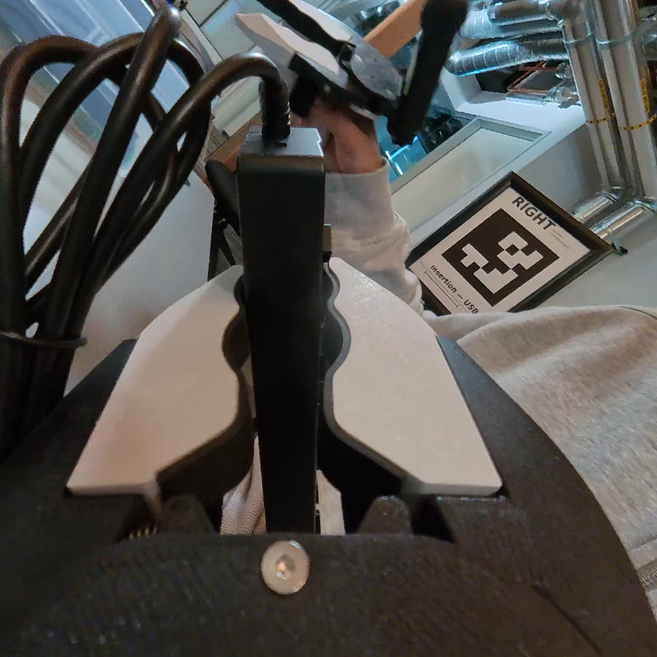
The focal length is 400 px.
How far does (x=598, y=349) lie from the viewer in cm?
31.0

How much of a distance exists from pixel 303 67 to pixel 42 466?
33.5cm

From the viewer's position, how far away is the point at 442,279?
0.86m

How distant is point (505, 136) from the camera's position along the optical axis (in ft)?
11.53

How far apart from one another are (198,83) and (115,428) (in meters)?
0.07

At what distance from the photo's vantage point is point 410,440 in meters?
0.07

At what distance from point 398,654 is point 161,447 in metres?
0.04

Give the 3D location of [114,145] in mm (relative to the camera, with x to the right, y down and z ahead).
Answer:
(-43, -37, 73)

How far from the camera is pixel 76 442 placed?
6.8 cm

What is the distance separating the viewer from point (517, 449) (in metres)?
0.07

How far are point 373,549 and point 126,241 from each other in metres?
0.08

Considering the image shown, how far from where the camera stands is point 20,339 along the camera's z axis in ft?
0.23

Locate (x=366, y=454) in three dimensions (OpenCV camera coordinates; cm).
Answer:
(0.6, 2.1, 7.1)

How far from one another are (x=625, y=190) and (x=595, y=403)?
130.56 inches

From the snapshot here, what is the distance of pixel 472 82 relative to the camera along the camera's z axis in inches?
159.84

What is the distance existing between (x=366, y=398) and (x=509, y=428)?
26mm

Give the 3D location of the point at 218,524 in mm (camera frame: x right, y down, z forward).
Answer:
(-47, 79, 168)

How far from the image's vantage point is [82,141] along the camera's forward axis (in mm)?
314
